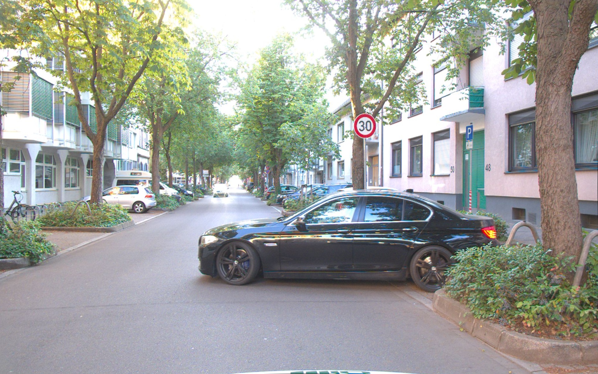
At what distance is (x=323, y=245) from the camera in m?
7.55

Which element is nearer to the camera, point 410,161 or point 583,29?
point 583,29

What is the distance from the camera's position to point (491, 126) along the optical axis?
1810cm

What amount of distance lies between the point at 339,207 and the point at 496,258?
2.67 metres

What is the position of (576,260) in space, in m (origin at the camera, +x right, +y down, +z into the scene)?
(2.79, 0.74, 5.15)

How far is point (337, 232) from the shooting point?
7.54m

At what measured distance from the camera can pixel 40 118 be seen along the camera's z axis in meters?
24.5

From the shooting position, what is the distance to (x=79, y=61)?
17947mm

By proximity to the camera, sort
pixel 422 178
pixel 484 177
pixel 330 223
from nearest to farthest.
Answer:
pixel 330 223
pixel 484 177
pixel 422 178

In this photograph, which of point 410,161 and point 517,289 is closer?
point 517,289

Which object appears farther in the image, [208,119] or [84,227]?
[208,119]

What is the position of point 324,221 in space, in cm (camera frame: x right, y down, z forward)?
(36, 64, 905)

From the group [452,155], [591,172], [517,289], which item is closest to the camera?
[517,289]

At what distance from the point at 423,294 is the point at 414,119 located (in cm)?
1991

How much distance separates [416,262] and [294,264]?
182 centimetres

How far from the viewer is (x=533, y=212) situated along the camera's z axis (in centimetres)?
1579

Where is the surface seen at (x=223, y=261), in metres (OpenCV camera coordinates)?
(-1.24, 1.14, 7.77)

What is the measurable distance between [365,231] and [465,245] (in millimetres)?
1492

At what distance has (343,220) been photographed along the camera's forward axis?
770 centimetres

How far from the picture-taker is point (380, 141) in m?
32.2

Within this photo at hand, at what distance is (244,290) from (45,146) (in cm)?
2462

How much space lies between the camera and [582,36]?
190 inches

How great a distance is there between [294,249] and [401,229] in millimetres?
1610
